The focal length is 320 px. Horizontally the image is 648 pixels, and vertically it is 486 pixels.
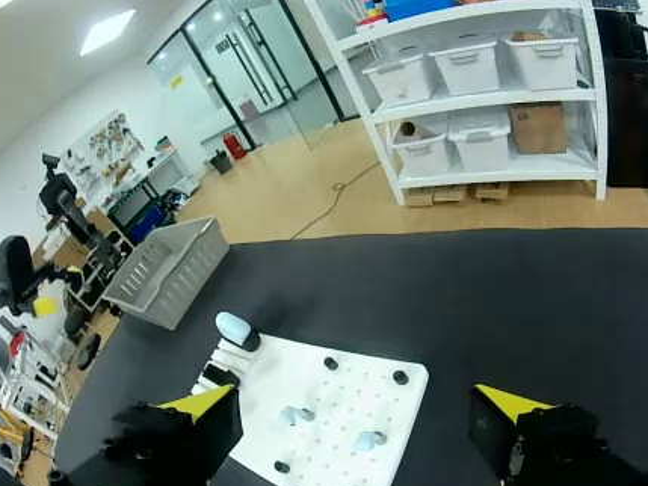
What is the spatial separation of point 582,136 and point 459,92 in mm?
847

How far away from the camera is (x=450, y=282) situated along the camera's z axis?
0.332 meters

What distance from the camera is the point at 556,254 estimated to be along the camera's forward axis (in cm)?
28.5

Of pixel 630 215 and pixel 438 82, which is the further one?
pixel 438 82

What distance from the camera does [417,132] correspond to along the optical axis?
1494 millimetres

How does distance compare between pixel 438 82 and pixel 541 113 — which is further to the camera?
pixel 438 82

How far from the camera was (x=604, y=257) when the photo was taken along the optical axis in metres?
0.247

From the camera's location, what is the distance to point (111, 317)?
2.837m

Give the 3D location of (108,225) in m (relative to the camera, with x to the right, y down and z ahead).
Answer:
(-2.433, -0.267, 2.990)

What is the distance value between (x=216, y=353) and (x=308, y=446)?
8.41 inches

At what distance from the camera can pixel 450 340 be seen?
280mm

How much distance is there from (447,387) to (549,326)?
0.113 m

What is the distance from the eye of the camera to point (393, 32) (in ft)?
3.789

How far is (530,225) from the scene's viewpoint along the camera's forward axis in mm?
1260

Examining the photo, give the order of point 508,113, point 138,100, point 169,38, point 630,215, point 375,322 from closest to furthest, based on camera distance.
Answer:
point 375,322
point 630,215
point 508,113
point 169,38
point 138,100

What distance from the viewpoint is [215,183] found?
4163mm

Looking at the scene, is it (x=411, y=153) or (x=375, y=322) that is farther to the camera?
(x=411, y=153)

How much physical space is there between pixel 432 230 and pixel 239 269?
121.6 cm

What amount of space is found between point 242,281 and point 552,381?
47.7 centimetres

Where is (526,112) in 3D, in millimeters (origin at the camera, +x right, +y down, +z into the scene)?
(939, -670, 1227)

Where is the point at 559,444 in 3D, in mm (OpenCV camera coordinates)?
(53, 46, 47)

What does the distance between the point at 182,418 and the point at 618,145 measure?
1755mm

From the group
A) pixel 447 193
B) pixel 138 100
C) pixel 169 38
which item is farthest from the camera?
pixel 138 100
